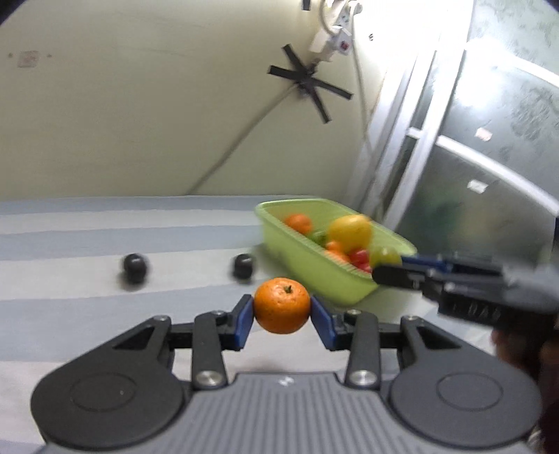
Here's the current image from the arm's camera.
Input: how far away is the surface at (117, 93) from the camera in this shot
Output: Approx. 28.8 cm.
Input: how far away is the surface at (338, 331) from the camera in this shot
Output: Approx. 9.9 cm.
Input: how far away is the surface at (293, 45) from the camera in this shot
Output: Approx. 40.5 cm.
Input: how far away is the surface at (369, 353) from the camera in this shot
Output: Approx. 7.1 cm.
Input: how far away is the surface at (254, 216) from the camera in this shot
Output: Approx. 42.0 cm.
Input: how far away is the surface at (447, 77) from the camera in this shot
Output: Approx. 44.5 cm.
